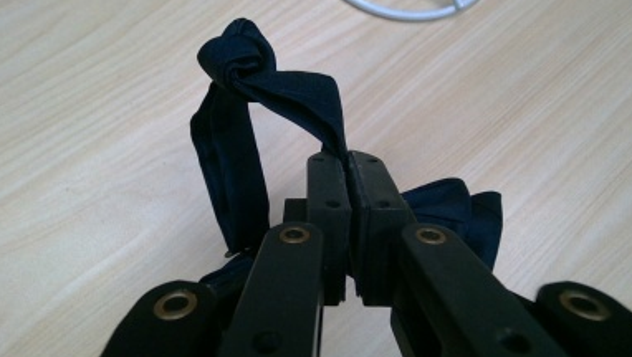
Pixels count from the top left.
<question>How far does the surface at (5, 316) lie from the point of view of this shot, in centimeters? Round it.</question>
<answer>~17 centimeters.</answer>
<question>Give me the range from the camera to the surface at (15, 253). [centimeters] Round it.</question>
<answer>~18 centimeters.</answer>
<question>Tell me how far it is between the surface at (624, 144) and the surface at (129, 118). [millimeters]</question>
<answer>~303 millimeters.</answer>
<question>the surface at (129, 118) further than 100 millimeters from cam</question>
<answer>Yes.</answer>
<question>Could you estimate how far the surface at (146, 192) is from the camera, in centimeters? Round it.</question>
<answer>~20 centimeters.</answer>
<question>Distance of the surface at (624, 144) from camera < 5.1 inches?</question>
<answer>No.</answer>
